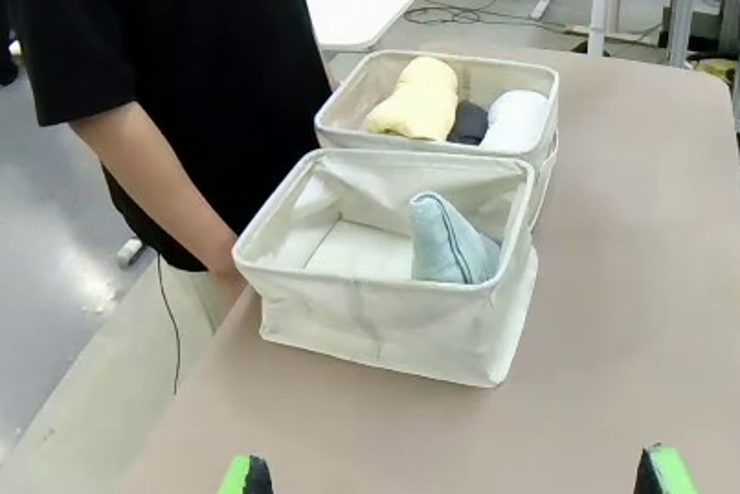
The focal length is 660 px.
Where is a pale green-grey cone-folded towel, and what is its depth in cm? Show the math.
Location: (448, 235)
Edges: (455, 210), (455, 283)
Span in the image = 283 − 210 = 73 px
Physical span ≈ 6.7 cm
Depth = focal length × physical span ÷ span in the image = 660 × 6.7 ÷ 73 = 60.6 cm
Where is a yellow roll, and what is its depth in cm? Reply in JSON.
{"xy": [414, 96], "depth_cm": 82.3}
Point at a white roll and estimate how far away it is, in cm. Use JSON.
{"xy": [515, 122], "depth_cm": 83.4}
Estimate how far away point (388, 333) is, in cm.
65.7
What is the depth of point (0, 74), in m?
3.406
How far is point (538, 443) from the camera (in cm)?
62.2
